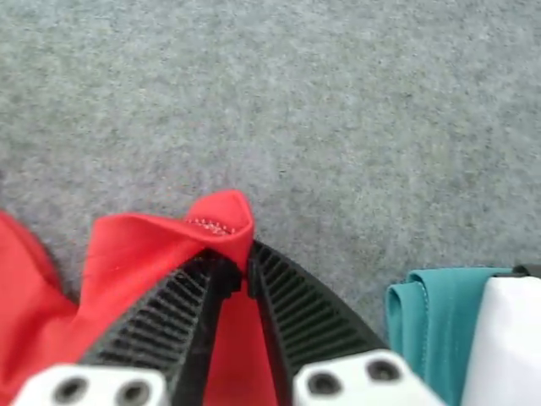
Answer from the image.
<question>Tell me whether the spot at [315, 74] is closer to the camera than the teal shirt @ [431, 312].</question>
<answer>No</answer>
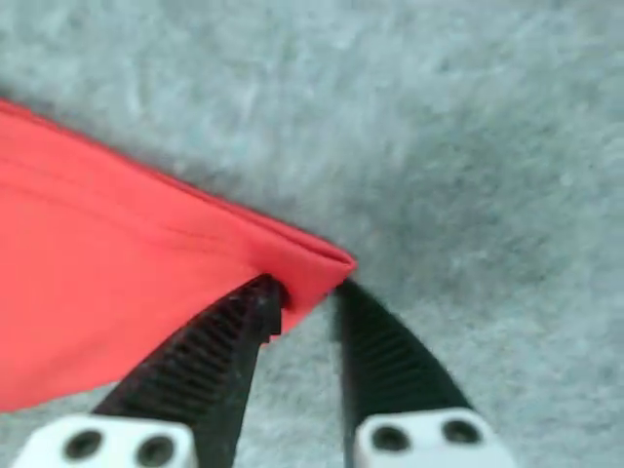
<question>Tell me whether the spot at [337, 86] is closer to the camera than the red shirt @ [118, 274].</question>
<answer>Yes</answer>
